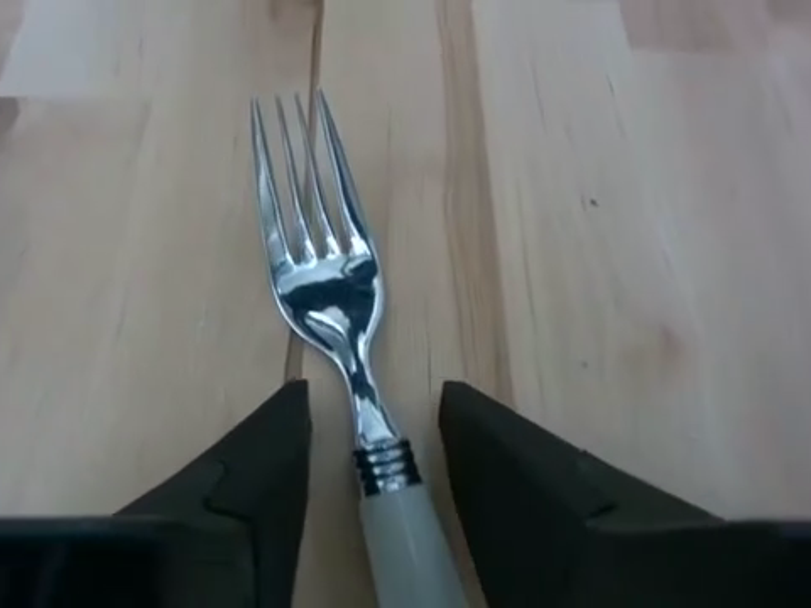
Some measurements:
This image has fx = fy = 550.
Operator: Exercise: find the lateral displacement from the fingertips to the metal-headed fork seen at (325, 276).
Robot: left by 1.0 centimeters
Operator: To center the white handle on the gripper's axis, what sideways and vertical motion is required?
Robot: right by 0.2 centimeters, then down by 0.2 centimeters
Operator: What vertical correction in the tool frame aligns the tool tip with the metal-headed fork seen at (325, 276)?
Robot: up by 3.0 centimeters
